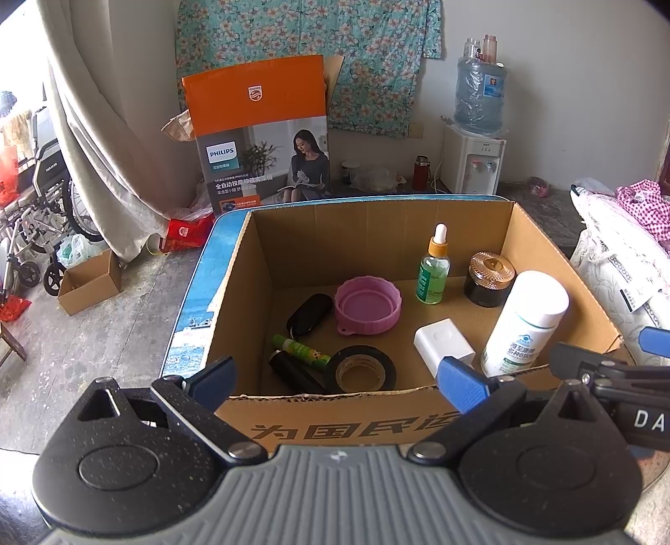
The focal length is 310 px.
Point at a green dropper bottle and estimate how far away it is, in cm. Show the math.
Pixel: (434, 268)
Opposite edges: (420, 260), (450, 267)
Size in pixels = √((450 − 420)² + (267 − 260)²) = 31 px
True size ≈ 3.4 cm
Depth = focal length × true size / size in pixels = 310 × 3.4 / 31 = 34.0 cm
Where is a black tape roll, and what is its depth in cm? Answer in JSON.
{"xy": [360, 371], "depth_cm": 29.4}
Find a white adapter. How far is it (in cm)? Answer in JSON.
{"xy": [444, 344], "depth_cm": 28.4}
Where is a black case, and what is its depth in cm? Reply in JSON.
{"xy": [308, 315], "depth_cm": 34.5}
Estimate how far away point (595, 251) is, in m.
0.474
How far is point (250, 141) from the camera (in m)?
0.923
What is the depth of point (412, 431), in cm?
21.0
